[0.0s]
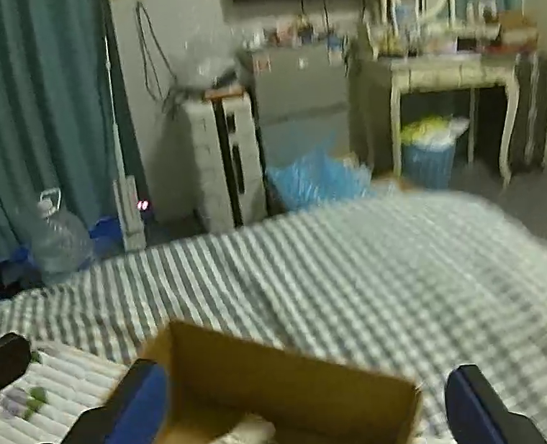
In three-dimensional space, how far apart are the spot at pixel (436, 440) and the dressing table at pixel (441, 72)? 181.3 cm.
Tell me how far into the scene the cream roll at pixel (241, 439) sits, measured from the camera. 34.5 cm.
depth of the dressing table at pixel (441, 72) 181.8 cm.
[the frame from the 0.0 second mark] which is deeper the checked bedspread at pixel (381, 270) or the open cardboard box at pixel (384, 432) The checked bedspread.
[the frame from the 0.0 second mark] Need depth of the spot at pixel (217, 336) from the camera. 35.0 cm.
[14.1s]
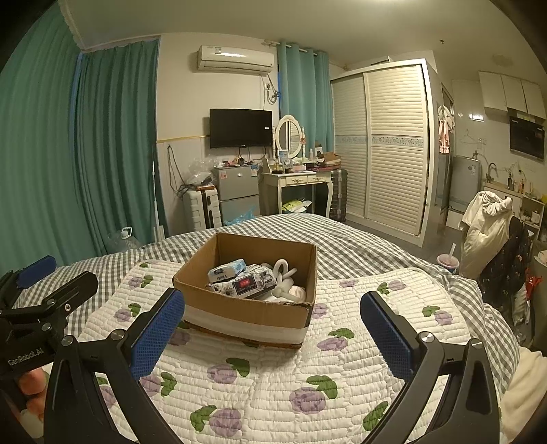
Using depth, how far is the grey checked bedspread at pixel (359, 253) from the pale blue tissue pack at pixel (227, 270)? 37.6 cm.
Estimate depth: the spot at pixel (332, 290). 44.3 cm.
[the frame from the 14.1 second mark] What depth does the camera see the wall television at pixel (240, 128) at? 205.1 cm.
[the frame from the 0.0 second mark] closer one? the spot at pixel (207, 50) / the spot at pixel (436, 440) The spot at pixel (436, 440).
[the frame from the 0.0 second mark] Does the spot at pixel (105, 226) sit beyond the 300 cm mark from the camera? No.
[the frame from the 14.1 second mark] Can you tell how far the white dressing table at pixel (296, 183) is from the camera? 215.7 cm.
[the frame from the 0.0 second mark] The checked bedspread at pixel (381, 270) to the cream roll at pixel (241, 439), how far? 29.0 cm.
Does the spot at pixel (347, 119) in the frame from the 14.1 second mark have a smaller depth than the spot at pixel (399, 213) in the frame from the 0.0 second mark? No.
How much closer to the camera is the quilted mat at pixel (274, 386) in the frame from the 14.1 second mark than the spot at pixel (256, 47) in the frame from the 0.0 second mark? 148.6 cm.
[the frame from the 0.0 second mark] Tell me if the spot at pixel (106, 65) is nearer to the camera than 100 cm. No.
